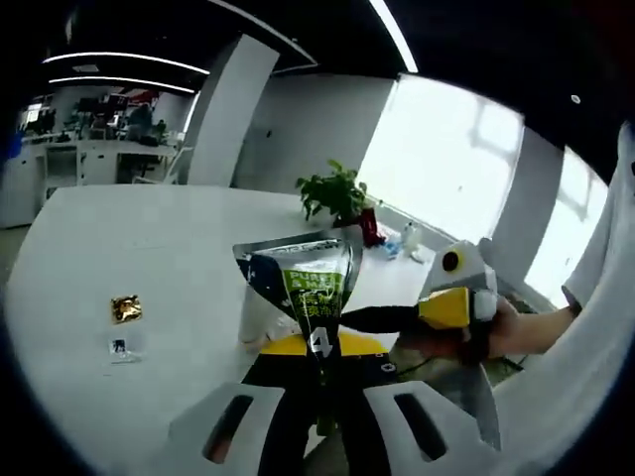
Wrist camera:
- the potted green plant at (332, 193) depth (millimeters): 975
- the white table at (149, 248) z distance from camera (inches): 15.9
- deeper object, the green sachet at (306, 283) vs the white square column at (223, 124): white square column
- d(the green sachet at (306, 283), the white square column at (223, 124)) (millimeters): 2982
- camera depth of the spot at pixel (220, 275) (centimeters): 45.2
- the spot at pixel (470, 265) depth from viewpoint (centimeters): 18.6
